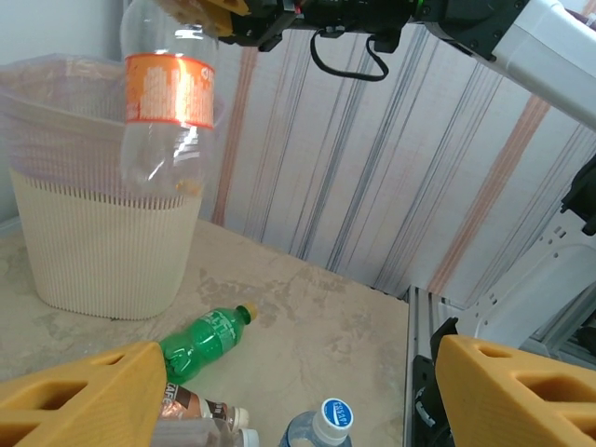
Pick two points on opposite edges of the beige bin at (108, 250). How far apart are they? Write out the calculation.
Physical size ~ 38.6 cm
Opposite edges: (74, 58), (135, 318)
Size in the image = sqrt((135 - 74)**2 + (318 - 58)**2) = 267 px
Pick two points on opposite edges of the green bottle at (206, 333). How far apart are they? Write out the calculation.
Physical size ~ 5.9 cm
Opposite edges: (197, 318), (220, 357)
Size in the image = sqrt((220 - 197)**2 + (357 - 318)**2) = 45 px
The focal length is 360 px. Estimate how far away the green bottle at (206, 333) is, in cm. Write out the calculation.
Distance from the camera = focal length * physical size / size in the image = 360 * 5.9 / 45 = 47.2 cm
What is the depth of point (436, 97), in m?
0.647
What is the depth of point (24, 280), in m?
0.540
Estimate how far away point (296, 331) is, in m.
0.600
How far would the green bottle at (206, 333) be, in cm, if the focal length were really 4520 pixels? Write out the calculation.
Distance from the camera = focal length * physical size / size in the image = 4520 * 5.9 / 45 = 592.6 cm
